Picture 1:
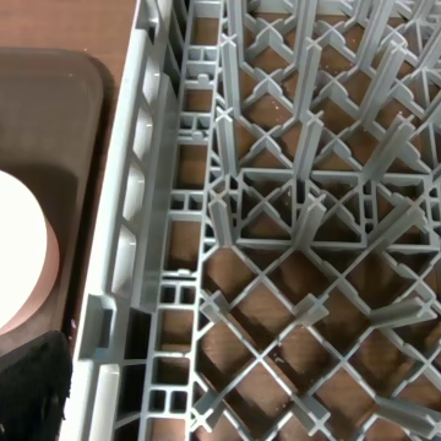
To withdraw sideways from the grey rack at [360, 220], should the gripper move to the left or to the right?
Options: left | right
left
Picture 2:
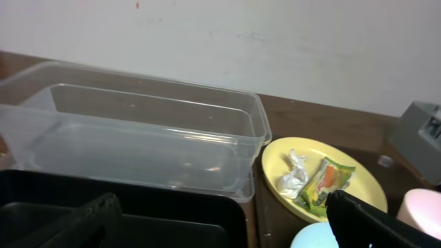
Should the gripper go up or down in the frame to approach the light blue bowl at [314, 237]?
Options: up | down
down
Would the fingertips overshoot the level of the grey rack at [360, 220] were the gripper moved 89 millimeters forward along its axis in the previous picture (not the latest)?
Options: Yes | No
No
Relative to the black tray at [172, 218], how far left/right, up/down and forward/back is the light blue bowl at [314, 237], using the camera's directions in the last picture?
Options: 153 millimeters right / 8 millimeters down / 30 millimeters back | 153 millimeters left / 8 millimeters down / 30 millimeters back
153 millimeters right / 8 millimeters down / 30 millimeters back
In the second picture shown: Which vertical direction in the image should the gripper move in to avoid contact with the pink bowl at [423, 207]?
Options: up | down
up
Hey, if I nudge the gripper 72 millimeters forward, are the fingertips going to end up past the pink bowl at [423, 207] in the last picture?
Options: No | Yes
No
